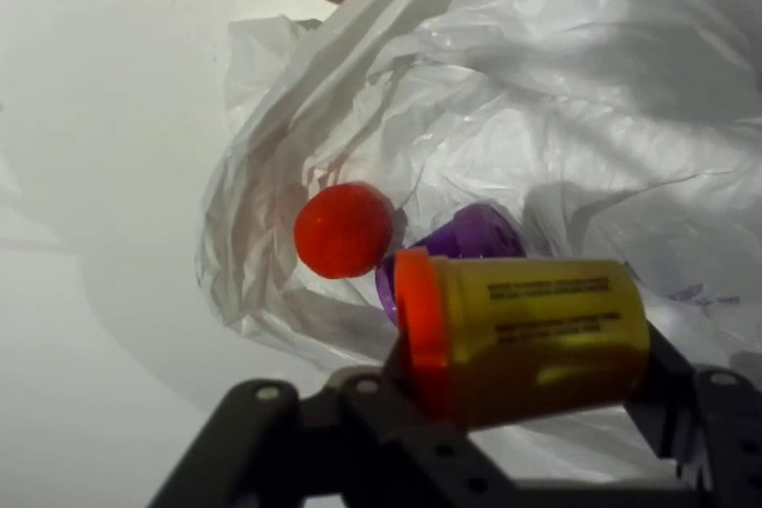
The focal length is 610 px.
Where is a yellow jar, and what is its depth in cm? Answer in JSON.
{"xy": [541, 334], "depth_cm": 13.9}
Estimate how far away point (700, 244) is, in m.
0.27
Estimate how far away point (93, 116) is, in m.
0.32
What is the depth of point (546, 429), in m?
0.26
